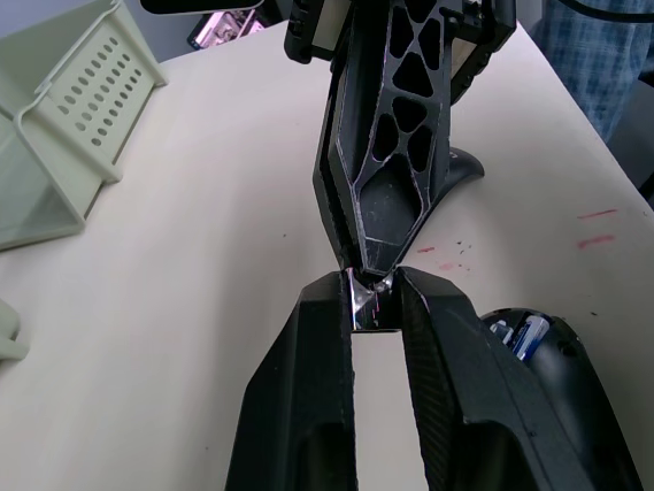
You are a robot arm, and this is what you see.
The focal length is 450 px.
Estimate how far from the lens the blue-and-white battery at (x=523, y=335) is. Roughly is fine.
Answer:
22 centimetres from the camera.
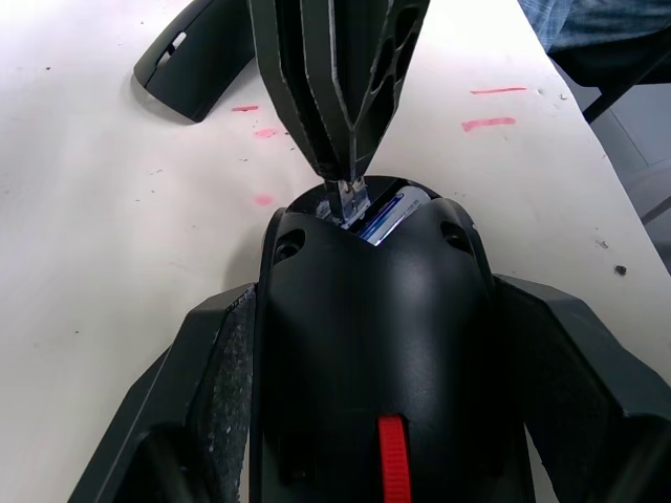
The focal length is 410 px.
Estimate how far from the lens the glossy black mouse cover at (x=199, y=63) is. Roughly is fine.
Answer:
17 centimetres from the camera.
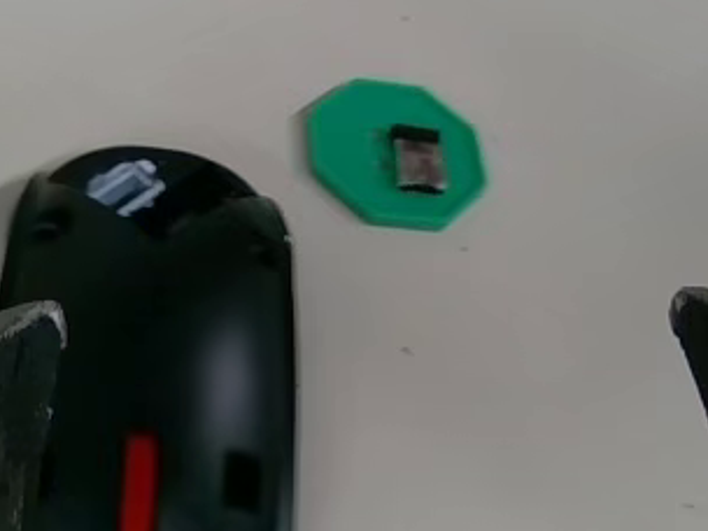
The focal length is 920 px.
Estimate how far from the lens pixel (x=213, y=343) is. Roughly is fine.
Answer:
17 centimetres from the camera.
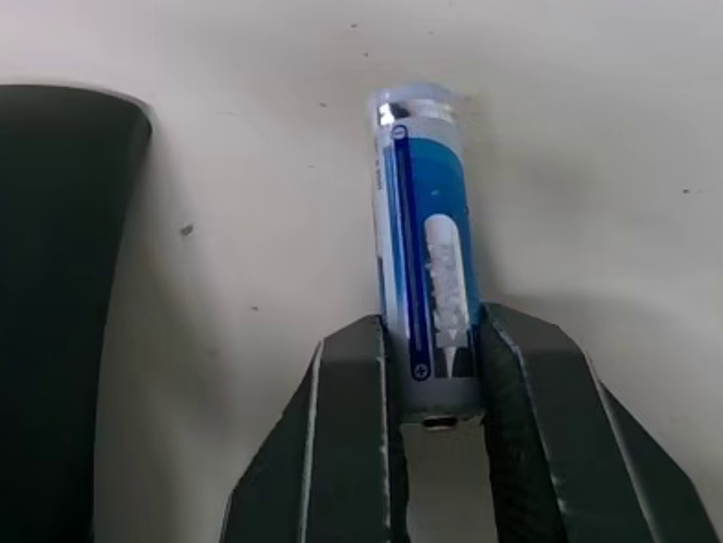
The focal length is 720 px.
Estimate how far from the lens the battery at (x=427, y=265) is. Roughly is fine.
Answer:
10 centimetres from the camera.
